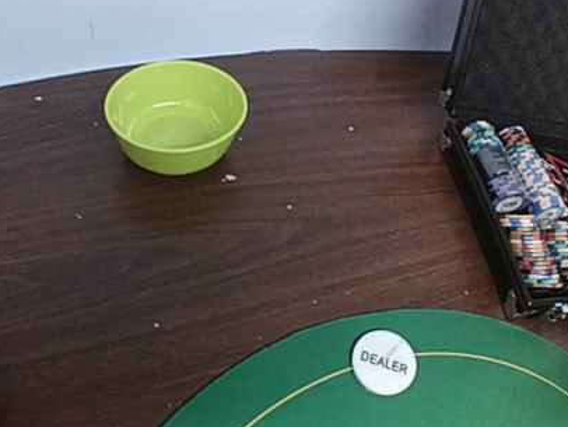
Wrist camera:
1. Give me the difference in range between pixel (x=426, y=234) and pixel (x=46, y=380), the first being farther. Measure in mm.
128mm
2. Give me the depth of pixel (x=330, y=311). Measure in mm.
330mm
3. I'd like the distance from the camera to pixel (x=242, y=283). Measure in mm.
332mm
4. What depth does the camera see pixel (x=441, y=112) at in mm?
504mm
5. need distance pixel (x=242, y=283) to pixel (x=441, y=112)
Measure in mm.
315mm
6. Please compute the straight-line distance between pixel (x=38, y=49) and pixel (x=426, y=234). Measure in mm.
420mm
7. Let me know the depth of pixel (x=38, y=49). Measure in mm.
423mm
